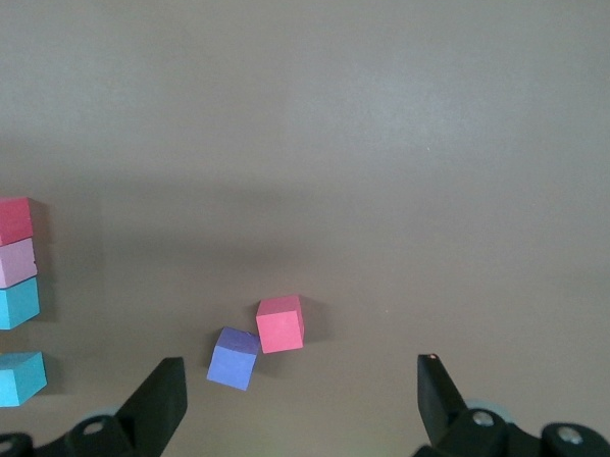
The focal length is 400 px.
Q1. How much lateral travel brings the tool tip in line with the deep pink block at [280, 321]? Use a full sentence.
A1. Lining my fingers up with the deep pink block at [280, 321] takes a sideways move of 5.5 cm to the left.

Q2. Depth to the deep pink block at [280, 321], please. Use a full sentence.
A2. The deep pink block at [280, 321] has a depth from the camera of 56.3 cm.

